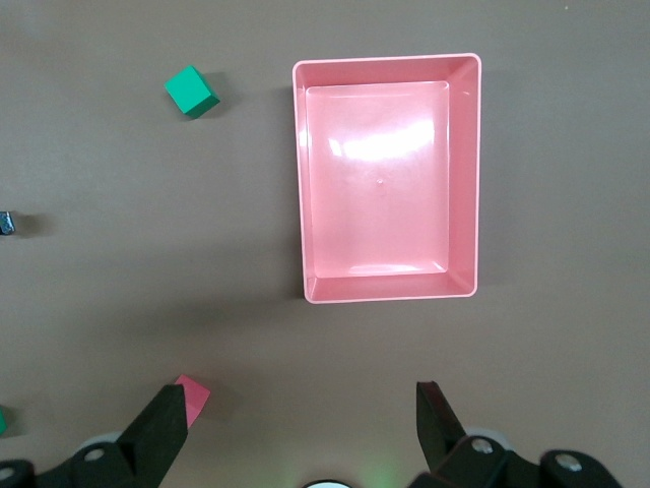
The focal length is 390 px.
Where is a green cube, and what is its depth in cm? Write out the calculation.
Pixel: (188, 88)
Edges: (177, 103), (206, 82)
Size in the image = sqrt((206 - 177)^2 + (103 - 82)^2) = 36 px
Real size ≈ 5.2 cm
Depth = focal length * real size / size in the image = 390 * 5.2 / 36 = 56.3 cm
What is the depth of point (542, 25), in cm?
57.1
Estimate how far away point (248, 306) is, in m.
0.651
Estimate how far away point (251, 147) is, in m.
0.606
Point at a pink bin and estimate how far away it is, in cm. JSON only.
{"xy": [389, 126], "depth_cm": 59.7}
